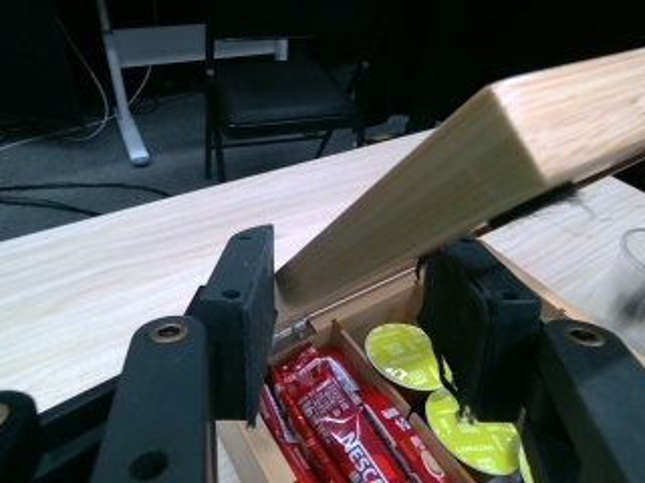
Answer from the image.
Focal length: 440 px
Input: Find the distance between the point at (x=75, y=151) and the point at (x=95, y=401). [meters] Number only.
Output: 1.959
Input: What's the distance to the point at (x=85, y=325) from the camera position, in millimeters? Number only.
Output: 341
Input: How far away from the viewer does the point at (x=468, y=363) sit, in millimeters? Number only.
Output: 81
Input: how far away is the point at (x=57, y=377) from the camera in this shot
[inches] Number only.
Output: 12.0
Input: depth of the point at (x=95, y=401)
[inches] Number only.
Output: 2.6
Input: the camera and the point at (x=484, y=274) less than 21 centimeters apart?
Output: Yes
